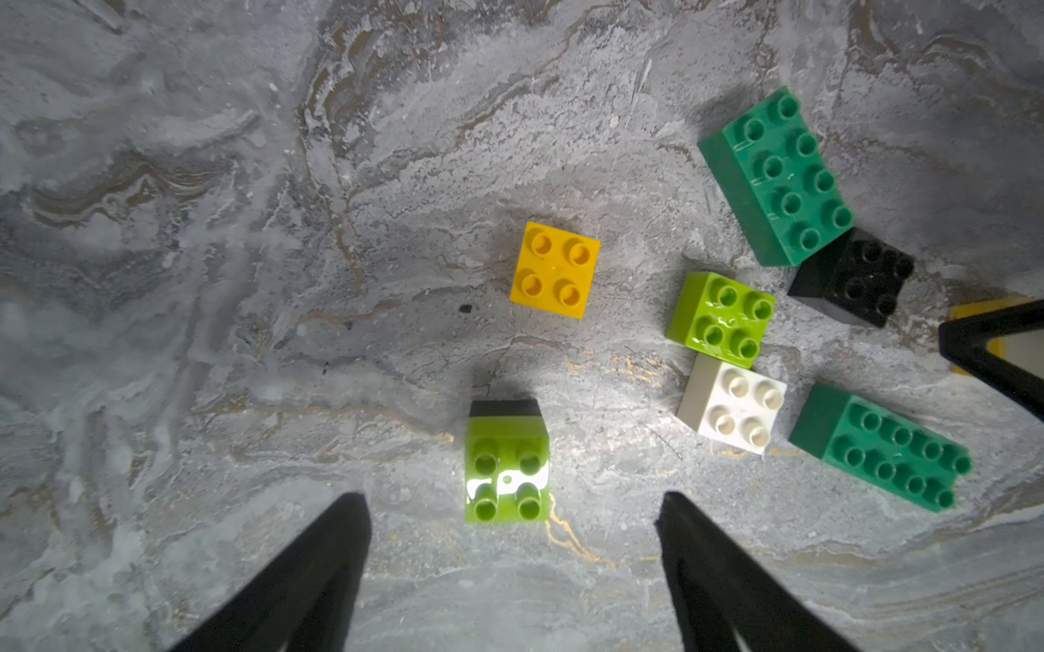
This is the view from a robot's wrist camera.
- After swapping the lone yellow brick located at (556, 269) with the lime brick located at (720, 318), is the lime brick located at (720, 318) on the right or left side of the lone yellow brick located at (556, 269), as seen by the camera?
- left
- Which is safer from a crop that removes the top part of the photo, the black brick located at (853, 276) or the white brick located at (732, 403)?
- the white brick
- Imagine looking back at the camera from the far side of the scene. Would the lime brick located at (720, 318) be on your left or right compared to the lone yellow brick located at (556, 269)?
- left
- To put the white brick located at (732, 403) at the image centre by sliding the object itself, should it move right or left?
- left
